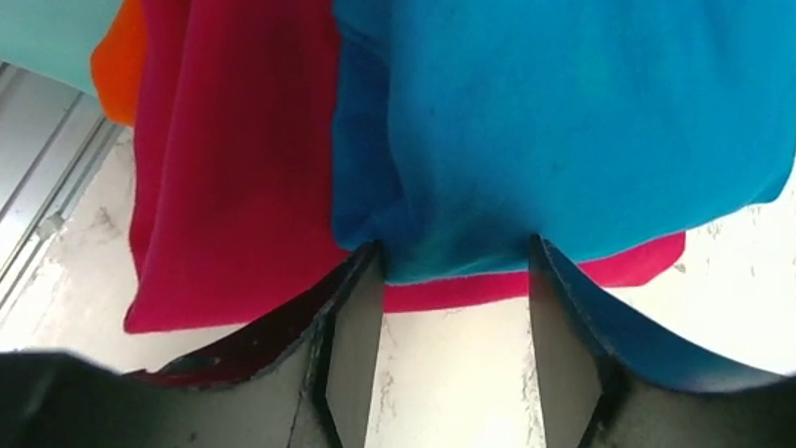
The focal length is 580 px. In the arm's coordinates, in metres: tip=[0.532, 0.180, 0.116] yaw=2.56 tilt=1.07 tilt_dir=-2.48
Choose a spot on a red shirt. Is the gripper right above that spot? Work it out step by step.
Red shirt: pixel (231, 122)
Where the gripper would land: (452, 254)
Offset right in the picture ≈ -0.052 m
Offset up in the picture ≈ 0.034 m
Picture right, in the arm's axes = (cos(yaw), sin(yaw)) = (cos(2.56), sin(2.56)) = (-0.836, 0.549)
Picture up, in the arm's axes = (-sin(yaw), cos(yaw)) = (-0.549, -0.836)
Move = offset right × picture right + offset up × picture up = -0.052 × (-0.836, 0.549) + 0.034 × (-0.549, -0.836) = (0.025, -0.057) m
Goal = tip + move = (0.532, 0.180) + (0.025, -0.057) = (0.557, 0.123) m
Length of the move = √(0.025² + (-0.057)²) = 0.062 m
Lined up (within 0.02 m)? 0.062 ≥ 0.02, so no
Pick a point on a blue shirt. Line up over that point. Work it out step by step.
Blue shirt: pixel (569, 49)
Where the gripper would land: (452, 254)
Offset right in the picture ≈ 0.022 m
Offset up in the picture ≈ 0.053 m
Picture right, in the arm's axes = (cos(yaw), sin(yaw)) = (cos(2.56), sin(2.56)) = (-0.836, 0.549)
Picture up, in the arm's axes = (-sin(yaw), cos(yaw)) = (-0.549, -0.836)
Move = offset right × picture right + offset up × picture up = 0.022 × (-0.836, 0.549) + 0.053 × (-0.549, -0.836) = (-0.047, -0.032) m
Goal = tip + move = (0.532, 0.180) + (-0.047, -0.032) = (0.485, 0.148) m
Length of the move = √((-0.047)² + (-0.032)²) = 0.057 m
Lined up to begin with (within 0.02 m)? 0.057 ≥ 0.02, so no
